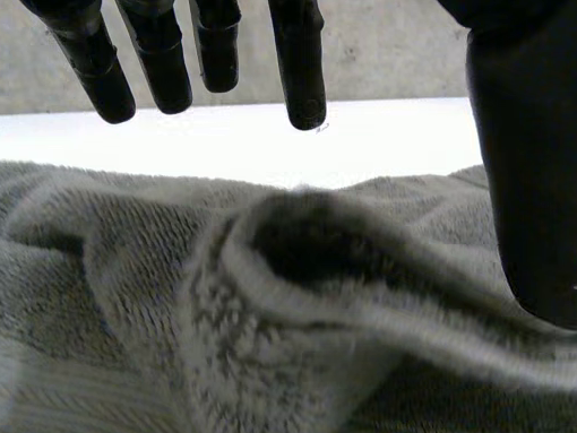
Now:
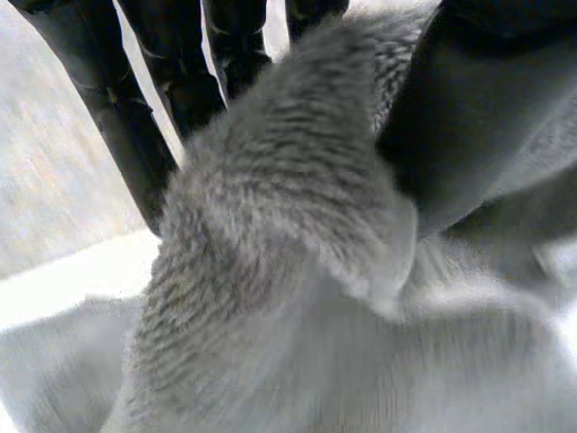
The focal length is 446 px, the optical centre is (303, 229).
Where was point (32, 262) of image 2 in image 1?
[58, 101]
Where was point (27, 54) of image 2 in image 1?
out of view
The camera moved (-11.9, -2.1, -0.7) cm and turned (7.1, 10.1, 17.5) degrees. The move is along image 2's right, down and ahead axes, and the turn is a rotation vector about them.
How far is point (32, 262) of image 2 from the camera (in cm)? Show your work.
In image 1: (58, 101)
Lens distortion: small
With the camera's turn undone = (58, 101) rotated by (-7.1, -10.1, -17.5) degrees = (-73, 246)
Parallax in x = -73 − 32 = -105 px
Pixels from centre = -73 − 303 = -376 px
Depth = (focal length × move right − pixels from centre × move ahead) / parallax = (446 × (-11.9) − (-376) × (-0.7)) / (-105) = (-5307.4 − 263.2) / (-105) = -5570.6 / (-105) = 53.1 cm
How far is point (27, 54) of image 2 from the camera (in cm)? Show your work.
In image 1: out of view, so can't triangulate
Depth ≈ 48.6 cm
